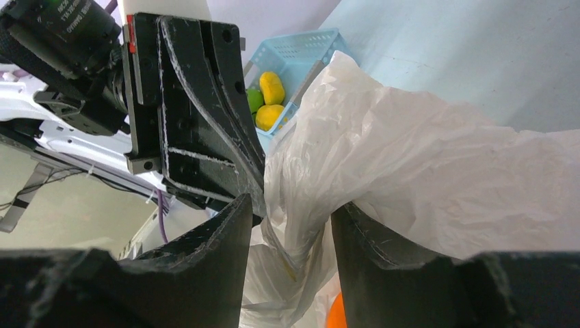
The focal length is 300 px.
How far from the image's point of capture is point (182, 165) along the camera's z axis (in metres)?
0.190

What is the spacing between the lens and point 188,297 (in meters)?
0.059

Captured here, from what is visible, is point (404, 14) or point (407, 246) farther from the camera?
point (404, 14)

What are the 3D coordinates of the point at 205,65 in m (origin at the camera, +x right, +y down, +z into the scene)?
(-0.050, -0.058, 0.169)

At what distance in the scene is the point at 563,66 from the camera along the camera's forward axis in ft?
0.950

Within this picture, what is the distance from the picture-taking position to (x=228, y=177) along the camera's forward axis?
174 mm

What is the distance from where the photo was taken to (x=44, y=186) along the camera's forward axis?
2.339ft

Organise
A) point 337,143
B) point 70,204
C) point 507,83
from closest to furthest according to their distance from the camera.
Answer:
point 337,143
point 507,83
point 70,204

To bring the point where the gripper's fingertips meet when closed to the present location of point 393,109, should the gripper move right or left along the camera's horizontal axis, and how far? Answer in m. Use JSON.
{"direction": "right", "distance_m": 0.046}

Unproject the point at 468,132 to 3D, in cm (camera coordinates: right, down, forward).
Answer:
(8.1, -1.5, 13.4)

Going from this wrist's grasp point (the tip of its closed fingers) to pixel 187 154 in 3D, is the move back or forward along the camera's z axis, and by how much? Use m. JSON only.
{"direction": "forward", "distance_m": 0.029}

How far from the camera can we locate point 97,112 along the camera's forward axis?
10.33 inches

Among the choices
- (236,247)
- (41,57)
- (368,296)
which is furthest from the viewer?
(41,57)

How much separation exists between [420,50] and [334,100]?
0.377 metres

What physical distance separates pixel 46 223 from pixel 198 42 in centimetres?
135.7

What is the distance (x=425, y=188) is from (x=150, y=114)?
0.552 ft

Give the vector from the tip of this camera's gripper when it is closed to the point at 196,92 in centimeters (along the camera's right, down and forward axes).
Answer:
(-5.2, -5.7, 1.2)

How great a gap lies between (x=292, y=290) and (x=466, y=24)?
17.20 inches

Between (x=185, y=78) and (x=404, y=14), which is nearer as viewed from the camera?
(x=185, y=78)

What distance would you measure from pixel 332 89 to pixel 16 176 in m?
0.856

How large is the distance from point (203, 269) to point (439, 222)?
11.6 centimetres

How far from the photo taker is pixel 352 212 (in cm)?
11.3

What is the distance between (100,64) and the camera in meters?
0.214

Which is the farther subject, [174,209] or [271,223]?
[174,209]

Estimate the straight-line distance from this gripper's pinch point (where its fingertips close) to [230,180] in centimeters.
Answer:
4.4

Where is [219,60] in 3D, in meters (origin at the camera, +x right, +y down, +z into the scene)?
(-0.043, -0.063, 0.175)

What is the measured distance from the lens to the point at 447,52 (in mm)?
402
